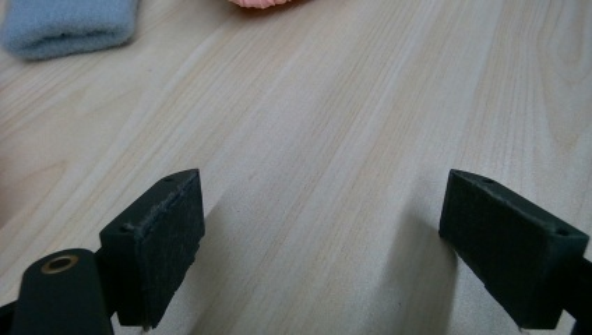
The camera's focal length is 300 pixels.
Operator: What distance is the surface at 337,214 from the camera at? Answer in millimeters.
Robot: 106 mm from the camera.
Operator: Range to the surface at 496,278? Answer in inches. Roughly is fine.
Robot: Estimated at 3 in.
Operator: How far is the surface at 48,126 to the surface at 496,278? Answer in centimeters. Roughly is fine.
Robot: roughly 16 cm
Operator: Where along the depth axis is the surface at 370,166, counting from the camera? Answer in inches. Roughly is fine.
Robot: Close to 5 in.
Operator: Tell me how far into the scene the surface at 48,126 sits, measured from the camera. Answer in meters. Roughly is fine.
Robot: About 0.12 m from the camera.
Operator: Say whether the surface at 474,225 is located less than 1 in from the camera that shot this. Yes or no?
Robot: no
